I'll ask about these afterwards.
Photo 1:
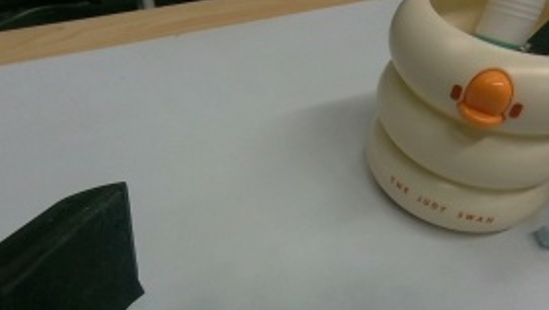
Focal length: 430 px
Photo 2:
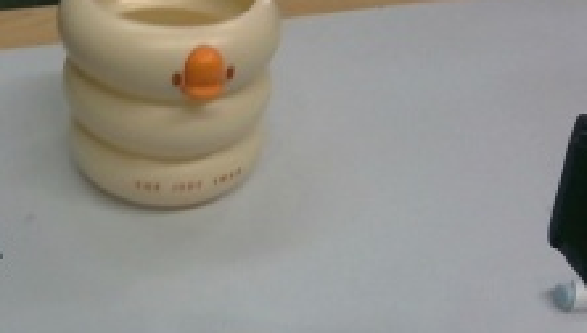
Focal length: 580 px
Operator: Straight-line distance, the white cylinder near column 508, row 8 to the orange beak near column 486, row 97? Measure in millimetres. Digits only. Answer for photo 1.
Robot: 78
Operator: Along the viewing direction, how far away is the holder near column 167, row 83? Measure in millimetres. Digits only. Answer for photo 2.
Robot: 226
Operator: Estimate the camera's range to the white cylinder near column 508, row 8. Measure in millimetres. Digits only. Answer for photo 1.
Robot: 204
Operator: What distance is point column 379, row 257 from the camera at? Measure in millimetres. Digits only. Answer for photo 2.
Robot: 286
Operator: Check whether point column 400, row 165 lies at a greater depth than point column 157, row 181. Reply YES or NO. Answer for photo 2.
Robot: YES
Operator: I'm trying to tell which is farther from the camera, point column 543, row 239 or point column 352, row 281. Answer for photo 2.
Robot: point column 543, row 239
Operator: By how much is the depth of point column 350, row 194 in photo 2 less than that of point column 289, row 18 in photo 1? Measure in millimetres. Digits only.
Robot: 71
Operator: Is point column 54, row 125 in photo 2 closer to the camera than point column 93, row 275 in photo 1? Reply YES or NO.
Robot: NO
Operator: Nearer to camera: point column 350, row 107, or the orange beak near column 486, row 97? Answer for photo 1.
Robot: orange beak near column 486, row 97
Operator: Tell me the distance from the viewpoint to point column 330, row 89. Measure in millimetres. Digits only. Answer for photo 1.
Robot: 308
